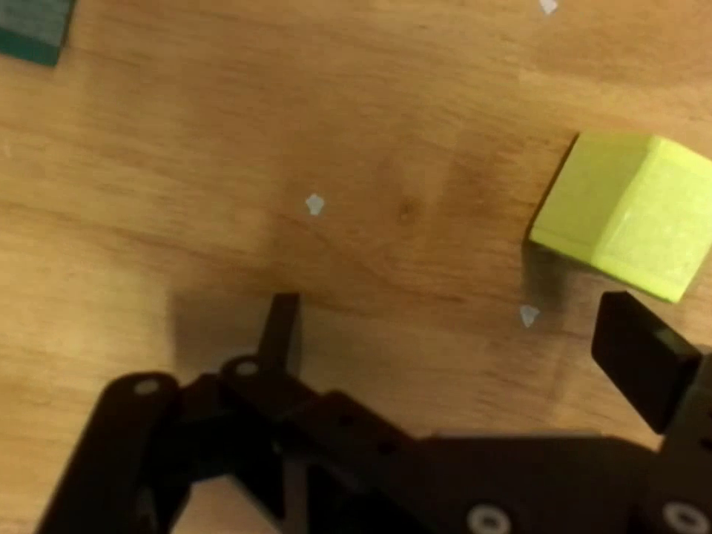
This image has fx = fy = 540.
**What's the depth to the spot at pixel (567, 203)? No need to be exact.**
151 mm.

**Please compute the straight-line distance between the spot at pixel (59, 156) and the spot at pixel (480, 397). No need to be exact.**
140 mm.

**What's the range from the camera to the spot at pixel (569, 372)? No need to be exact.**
172 mm.

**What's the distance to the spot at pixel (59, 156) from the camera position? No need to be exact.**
145 mm.

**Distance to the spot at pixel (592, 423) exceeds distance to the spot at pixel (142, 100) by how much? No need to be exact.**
34 mm.

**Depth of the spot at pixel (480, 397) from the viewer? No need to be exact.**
171 mm.

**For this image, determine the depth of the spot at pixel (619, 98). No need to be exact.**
155 mm.

